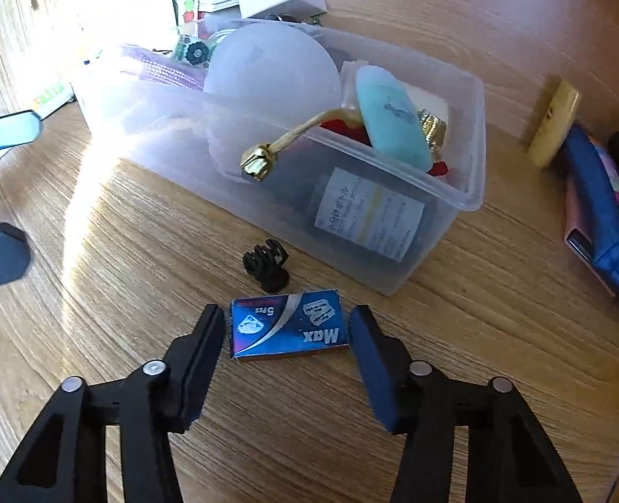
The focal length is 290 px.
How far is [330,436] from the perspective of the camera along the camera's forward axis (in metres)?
0.100

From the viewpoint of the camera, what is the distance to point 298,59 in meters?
0.113

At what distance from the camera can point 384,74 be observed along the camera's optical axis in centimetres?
11.4

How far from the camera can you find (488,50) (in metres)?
0.208

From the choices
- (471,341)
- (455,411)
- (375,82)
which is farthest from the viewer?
(471,341)

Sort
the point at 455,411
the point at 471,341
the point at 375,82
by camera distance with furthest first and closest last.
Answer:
1. the point at 471,341
2. the point at 375,82
3. the point at 455,411

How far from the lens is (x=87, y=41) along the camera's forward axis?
251 mm

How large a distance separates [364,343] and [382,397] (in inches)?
1.09

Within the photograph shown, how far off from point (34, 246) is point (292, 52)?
0.674 feet

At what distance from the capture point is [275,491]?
8.5cm

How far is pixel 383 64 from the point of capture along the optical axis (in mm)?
187

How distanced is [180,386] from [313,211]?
0.277 ft

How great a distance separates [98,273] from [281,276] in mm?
104

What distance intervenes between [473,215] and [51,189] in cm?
32.6

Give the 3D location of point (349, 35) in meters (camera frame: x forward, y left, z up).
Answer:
(0.179, -0.035, 0.167)

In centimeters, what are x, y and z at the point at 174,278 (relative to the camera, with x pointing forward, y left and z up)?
(13.5, 6.7, -1.4)

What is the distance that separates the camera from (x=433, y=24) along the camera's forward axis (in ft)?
0.715

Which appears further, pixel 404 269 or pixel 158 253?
pixel 158 253

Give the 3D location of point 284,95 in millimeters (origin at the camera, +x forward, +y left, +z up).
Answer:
(115, 10, 69)

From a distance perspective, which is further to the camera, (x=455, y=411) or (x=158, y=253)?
(x=158, y=253)

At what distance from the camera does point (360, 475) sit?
0.298ft

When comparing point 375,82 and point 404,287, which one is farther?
point 404,287

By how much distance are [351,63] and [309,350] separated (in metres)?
0.154
